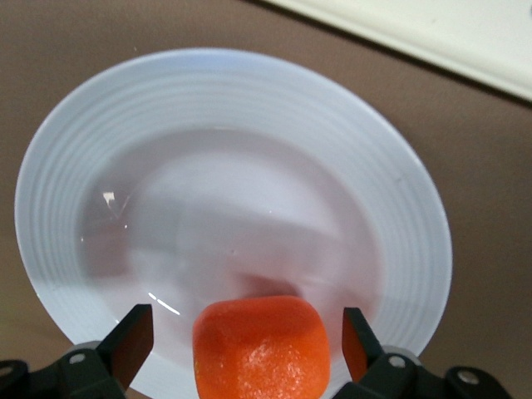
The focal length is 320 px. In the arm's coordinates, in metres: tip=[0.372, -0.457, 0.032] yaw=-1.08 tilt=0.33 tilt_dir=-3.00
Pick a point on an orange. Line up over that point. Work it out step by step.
Orange: pixel (261, 348)
Going straight down, the gripper lands at: (248, 324)
Error right in the picture ≈ 0.009 m
Error up in the picture ≈ 0.006 m (as if seen from straight overhead; perspective puts the point's pixel below the landing spot)
Picture right, in the arm's axes = (cos(yaw), sin(yaw)) = (cos(-1.08), sin(-1.08)) = (0.471, -0.882)
Picture up, in the arm's axes = (-sin(yaw), cos(yaw)) = (0.882, 0.471)
Move = error right × picture right + error up × picture up = 0.009 × (0.471, -0.882) + 0.006 × (0.882, 0.471) = (0.010, -0.005) m
Target = tip + move = (0.372, -0.457) + (0.010, -0.005) = (0.382, -0.462) m
Distance to move = √(0.010² + (-0.005)²) = 0.011 m
Lined up to begin with (within 0.02 m)? 0.011 < 0.02, so yes
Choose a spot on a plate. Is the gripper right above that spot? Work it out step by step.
Plate: pixel (196, 178)
Going straight down, the gripper lands at: (248, 324)
Error right in the picture ≈ -0.028 m
Error up in the picture ≈ 0.071 m
Picture right, in the arm's axes = (cos(yaw), sin(yaw)) = (cos(-1.08), sin(-1.08)) = (0.471, -0.882)
Picture up, in the arm's axes = (-sin(yaw), cos(yaw)) = (0.882, 0.471)
Move = error right × picture right + error up × picture up = -0.028 × (0.471, -0.882) + 0.071 × (0.882, 0.471) = (0.049, 0.058) m
Target = tip + move = (0.372, -0.457) + (0.049, 0.058) = (0.421, -0.399) m
Distance to move = √(0.049² + 0.058²) = 0.076 m
Lined up (within 0.02 m)? 0.076 ≥ 0.02, so no
